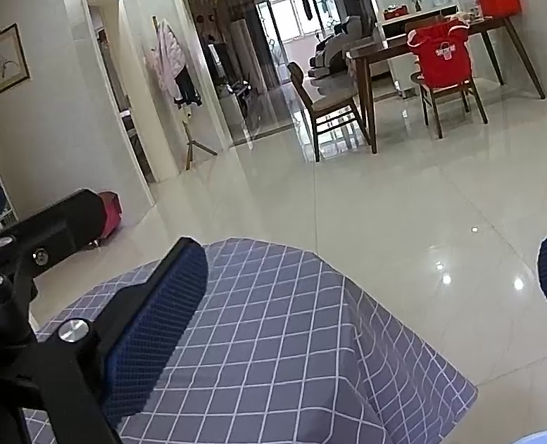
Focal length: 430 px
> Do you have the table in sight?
Yes
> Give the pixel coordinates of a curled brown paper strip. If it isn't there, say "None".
None
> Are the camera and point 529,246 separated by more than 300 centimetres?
No
